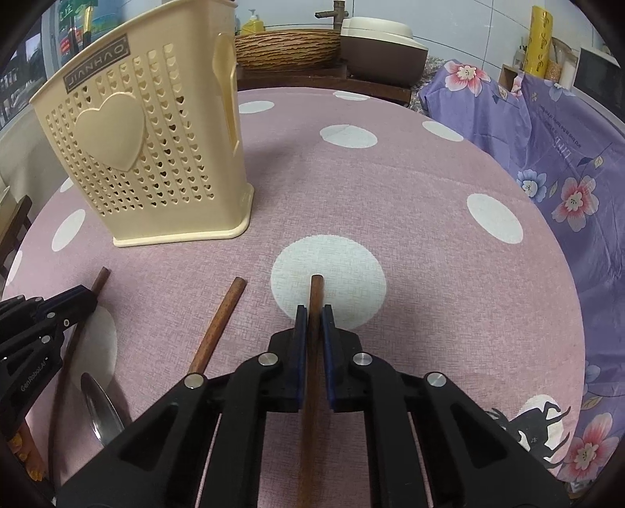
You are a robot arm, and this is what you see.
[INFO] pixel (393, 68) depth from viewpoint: 43.7 cm
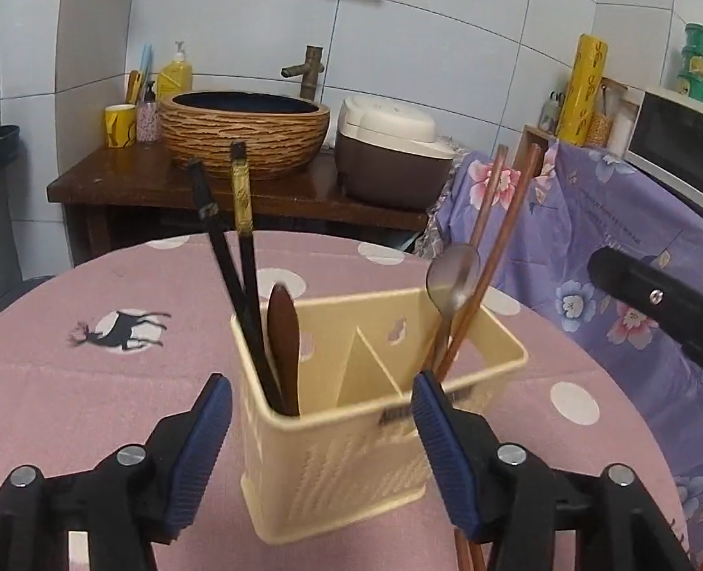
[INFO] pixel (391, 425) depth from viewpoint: 16.5 cm
